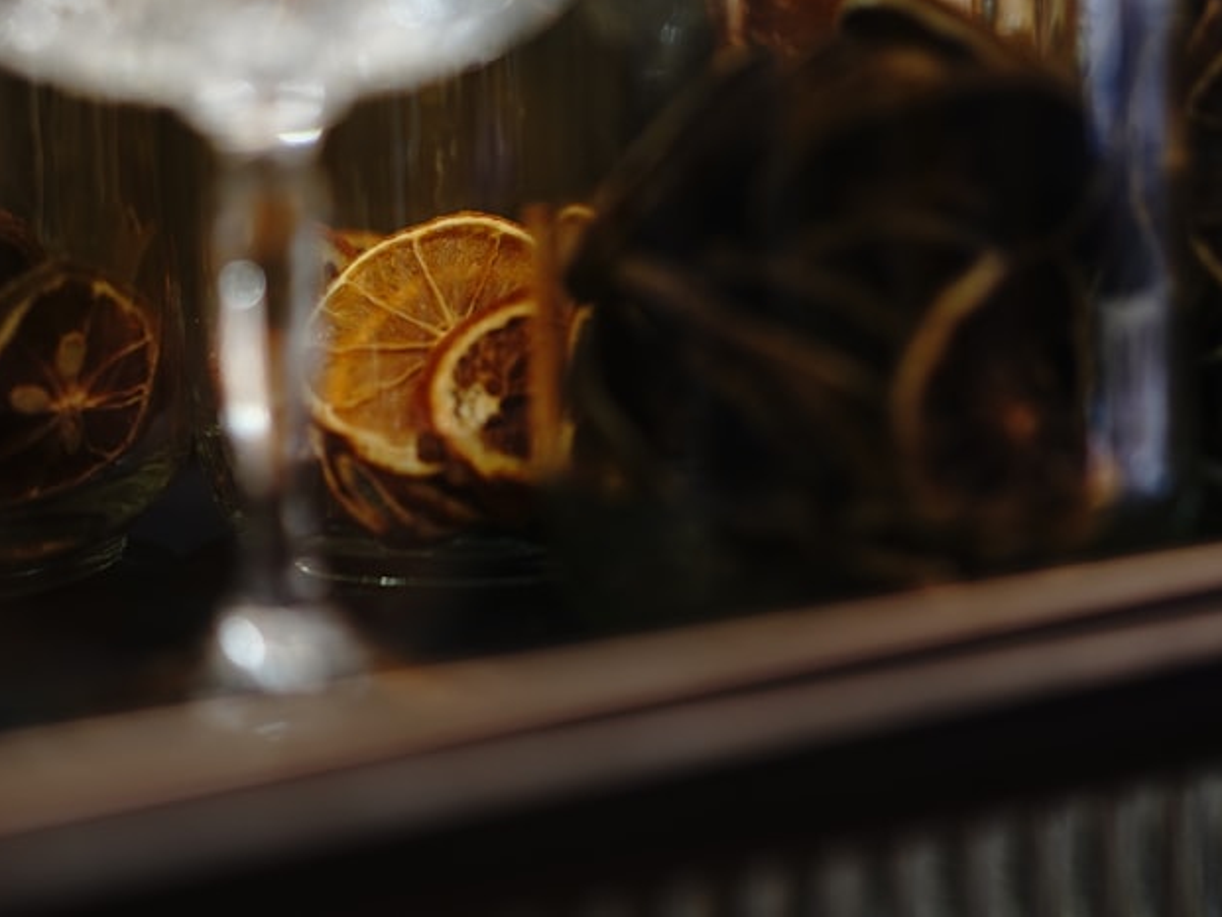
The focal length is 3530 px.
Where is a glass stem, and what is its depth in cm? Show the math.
Position in the image: (272, 416)
Edge pixels: (260, 152), (280, 687)
Size in pixels = sqrt((280 - 260)^2 + (687 - 152)^2) = 535 px
Actual size ≈ 7.7 cm
Distance = focal length * actual size / size in pixels = 3530 * 7.7 / 535 = 50.8 cm
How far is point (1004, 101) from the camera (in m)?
0.484
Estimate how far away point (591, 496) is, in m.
0.504
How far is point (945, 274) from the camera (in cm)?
47.7
